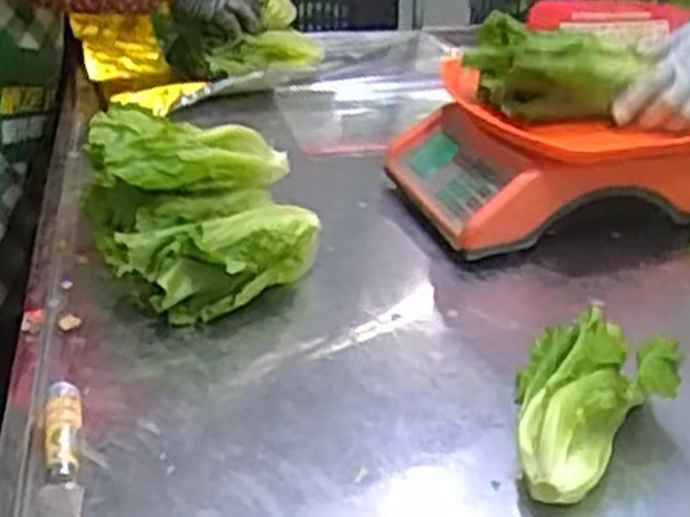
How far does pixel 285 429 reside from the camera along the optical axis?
0.759 meters

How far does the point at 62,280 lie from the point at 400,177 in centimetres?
38.5

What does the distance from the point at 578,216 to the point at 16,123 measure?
819mm

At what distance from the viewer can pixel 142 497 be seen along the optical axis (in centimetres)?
68.5

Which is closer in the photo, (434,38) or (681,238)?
(681,238)

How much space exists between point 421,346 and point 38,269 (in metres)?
0.357

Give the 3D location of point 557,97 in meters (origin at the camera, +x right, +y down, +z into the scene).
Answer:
(0.216, -0.164, 1.014)

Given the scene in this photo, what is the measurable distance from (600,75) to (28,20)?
761 millimetres

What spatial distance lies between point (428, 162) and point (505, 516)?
21.14 inches

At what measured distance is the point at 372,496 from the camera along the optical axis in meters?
0.694

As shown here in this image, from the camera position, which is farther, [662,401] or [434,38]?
[434,38]

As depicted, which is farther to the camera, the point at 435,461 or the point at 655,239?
the point at 655,239

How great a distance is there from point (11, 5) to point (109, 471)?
0.815 metres

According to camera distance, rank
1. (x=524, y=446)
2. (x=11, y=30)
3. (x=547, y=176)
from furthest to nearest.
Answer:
(x=11, y=30), (x=547, y=176), (x=524, y=446)

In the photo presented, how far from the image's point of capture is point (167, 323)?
0.895 m

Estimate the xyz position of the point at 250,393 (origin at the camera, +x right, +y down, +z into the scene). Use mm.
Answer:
(-74, 106, 798)

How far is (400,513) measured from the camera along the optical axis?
678 millimetres

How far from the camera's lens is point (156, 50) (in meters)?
1.519

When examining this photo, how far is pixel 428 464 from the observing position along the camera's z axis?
722 millimetres

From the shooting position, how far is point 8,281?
146.9cm

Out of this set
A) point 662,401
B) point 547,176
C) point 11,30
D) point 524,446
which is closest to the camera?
point 524,446

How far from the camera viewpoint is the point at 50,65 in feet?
4.736

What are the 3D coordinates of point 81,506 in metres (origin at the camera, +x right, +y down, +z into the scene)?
(-0.172, 0.163, 0.670)
